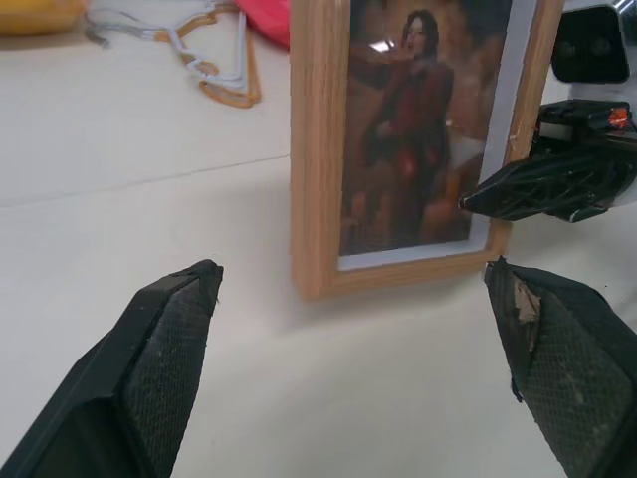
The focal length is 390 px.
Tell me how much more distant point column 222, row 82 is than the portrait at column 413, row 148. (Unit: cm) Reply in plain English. About 21.0 centimetres.
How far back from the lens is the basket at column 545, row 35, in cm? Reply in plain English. The camera can't see the basket from here.
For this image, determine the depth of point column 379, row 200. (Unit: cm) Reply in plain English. Somewhere near 17.7 centimetres.
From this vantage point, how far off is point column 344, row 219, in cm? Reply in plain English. Maybe 17.5 centimetres.
